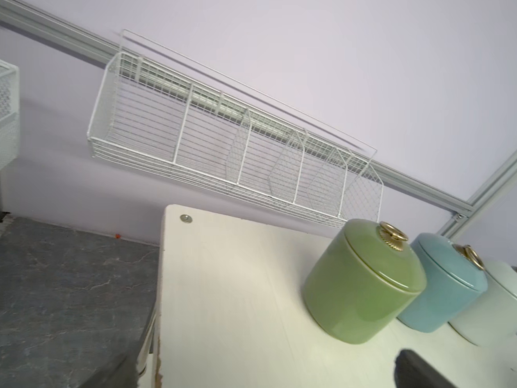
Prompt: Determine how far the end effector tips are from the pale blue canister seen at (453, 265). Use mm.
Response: 241 mm

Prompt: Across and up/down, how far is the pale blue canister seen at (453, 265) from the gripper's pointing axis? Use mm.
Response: 184 mm right, then 64 mm down

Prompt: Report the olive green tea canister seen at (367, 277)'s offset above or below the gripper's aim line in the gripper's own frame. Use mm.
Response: 39 mm down

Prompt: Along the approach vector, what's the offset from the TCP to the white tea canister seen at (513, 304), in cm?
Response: 14.2 cm

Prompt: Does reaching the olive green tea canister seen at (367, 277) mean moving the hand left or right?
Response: Right

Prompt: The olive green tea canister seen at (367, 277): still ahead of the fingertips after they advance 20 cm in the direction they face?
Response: No

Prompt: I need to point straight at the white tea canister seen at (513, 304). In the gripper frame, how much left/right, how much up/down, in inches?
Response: 10.4 in right, then 4.4 in down

